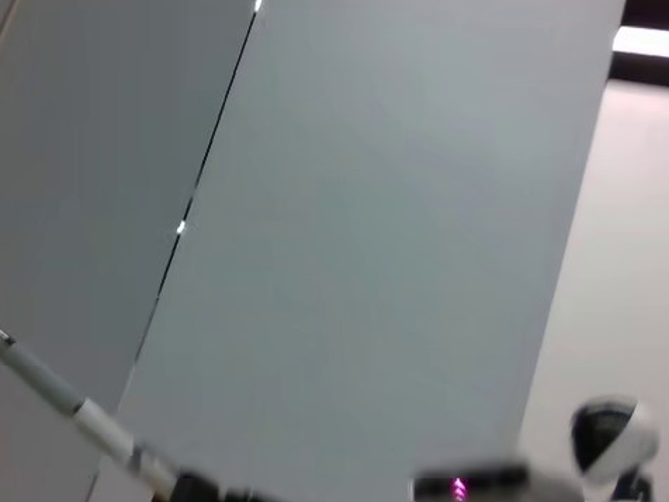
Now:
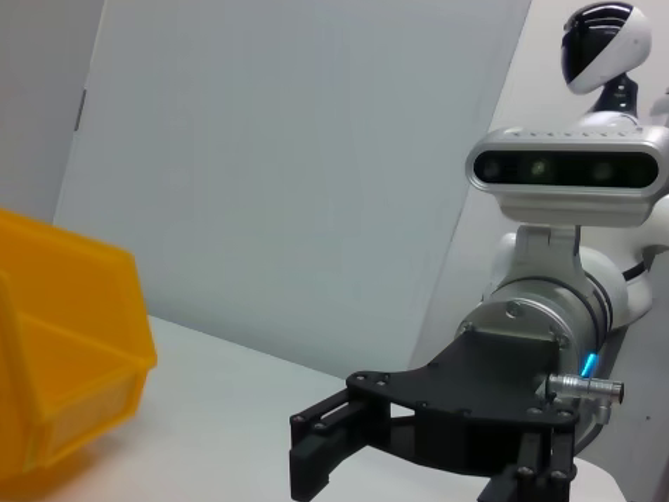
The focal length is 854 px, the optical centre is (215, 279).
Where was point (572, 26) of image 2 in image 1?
[578, 420]
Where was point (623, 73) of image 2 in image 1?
[635, 468]
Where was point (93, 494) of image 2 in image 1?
out of view
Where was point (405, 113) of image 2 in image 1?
out of view
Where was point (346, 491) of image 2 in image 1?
out of view
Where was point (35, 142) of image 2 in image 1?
out of view
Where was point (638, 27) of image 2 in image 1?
[644, 423]
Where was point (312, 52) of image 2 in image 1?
[318, 447]
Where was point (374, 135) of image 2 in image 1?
out of view
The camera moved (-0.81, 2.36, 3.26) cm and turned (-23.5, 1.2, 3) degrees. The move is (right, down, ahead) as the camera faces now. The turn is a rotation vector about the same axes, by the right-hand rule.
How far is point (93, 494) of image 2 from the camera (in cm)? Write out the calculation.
Match in image 1: out of view, so can't triangulate
Estimated depth ~ 47.7 cm
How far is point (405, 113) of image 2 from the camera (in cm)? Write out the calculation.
Match in image 1: out of view, so can't triangulate
Estimated depth ~ 81.6 cm
